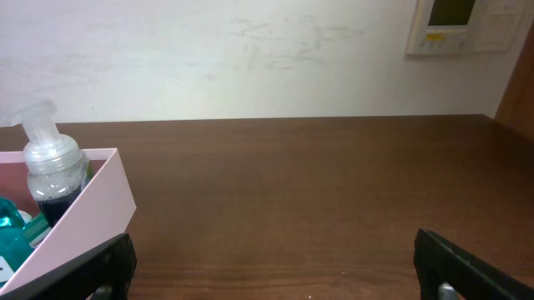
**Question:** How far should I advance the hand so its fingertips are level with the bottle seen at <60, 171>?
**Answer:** 0.150 m

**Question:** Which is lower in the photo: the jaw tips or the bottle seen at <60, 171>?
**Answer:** the jaw tips

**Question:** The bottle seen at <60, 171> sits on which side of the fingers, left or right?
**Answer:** left

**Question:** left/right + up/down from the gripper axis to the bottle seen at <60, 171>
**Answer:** 0.195 m left, 0.054 m down

